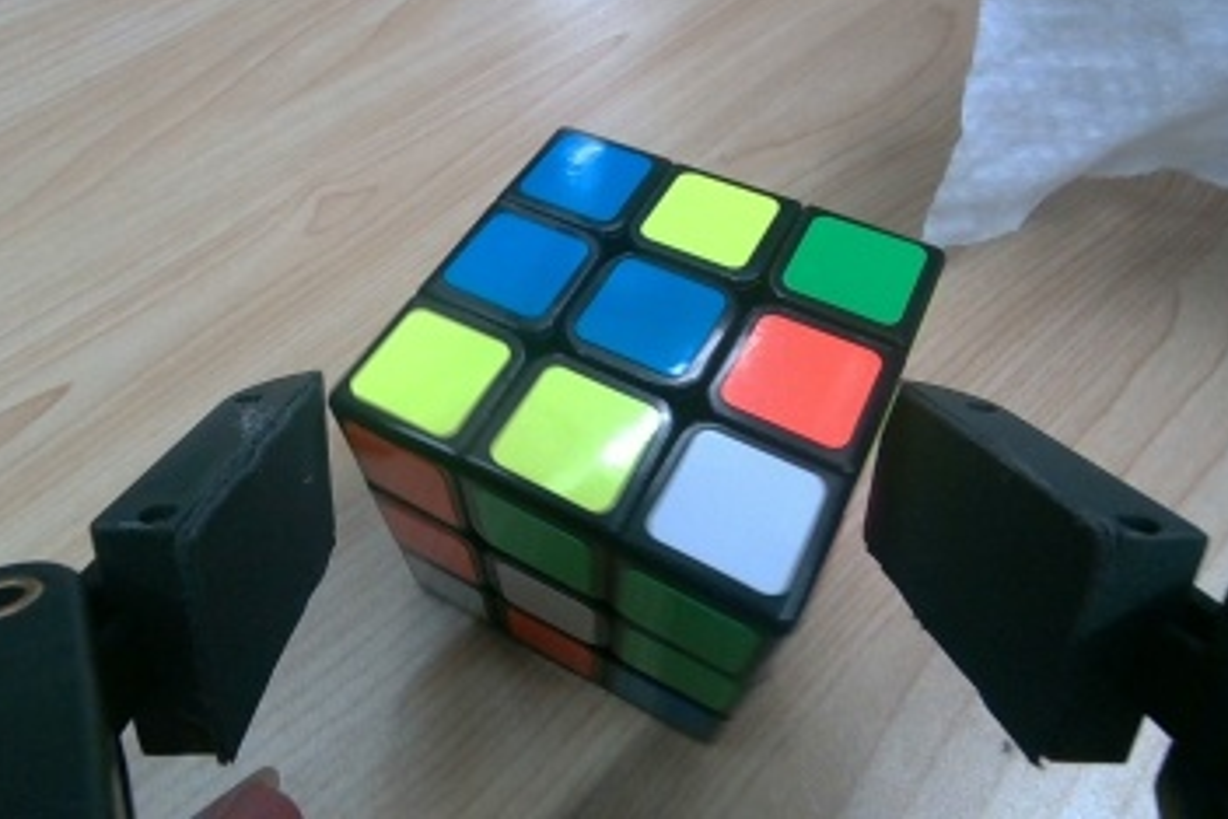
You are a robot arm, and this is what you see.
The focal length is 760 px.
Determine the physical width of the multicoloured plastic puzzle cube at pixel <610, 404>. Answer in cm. 5.3 cm
